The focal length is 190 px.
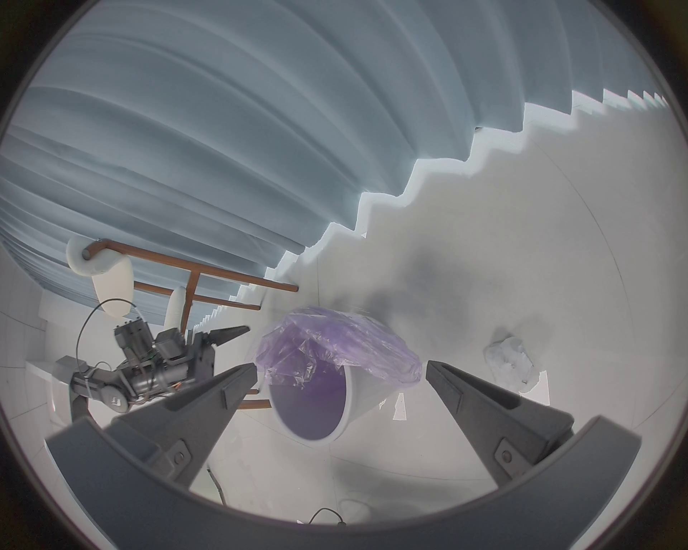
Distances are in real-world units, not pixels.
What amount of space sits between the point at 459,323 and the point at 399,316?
0.466 feet

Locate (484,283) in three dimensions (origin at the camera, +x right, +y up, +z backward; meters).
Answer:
(0.283, -0.017, -0.317)

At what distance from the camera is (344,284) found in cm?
57.6

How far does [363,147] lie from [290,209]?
30.0cm

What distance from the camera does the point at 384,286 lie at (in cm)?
48.2

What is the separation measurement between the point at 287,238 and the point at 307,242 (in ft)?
0.26

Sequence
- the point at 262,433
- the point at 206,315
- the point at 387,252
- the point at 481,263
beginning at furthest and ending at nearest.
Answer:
1. the point at 206,315
2. the point at 262,433
3. the point at 387,252
4. the point at 481,263

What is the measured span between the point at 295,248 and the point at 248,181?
0.31 metres

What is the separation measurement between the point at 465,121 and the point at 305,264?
2.240 ft

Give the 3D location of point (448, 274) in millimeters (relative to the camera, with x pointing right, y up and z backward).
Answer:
(230, 2, -374)

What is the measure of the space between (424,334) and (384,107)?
506 mm

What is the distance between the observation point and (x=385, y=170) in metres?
0.42

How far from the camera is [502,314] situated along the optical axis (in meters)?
0.28

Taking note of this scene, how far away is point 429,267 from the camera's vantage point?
1.339ft

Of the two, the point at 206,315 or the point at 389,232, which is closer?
the point at 389,232

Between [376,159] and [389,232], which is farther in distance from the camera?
[389,232]

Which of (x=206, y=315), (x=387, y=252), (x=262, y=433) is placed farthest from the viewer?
(x=206, y=315)

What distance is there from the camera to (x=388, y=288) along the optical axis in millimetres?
473

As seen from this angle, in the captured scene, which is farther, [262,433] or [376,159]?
[262,433]

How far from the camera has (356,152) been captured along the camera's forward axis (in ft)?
1.27

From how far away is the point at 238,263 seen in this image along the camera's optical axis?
0.77 m

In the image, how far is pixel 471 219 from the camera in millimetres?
355

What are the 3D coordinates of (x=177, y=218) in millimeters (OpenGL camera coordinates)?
(-550, 186, -469)
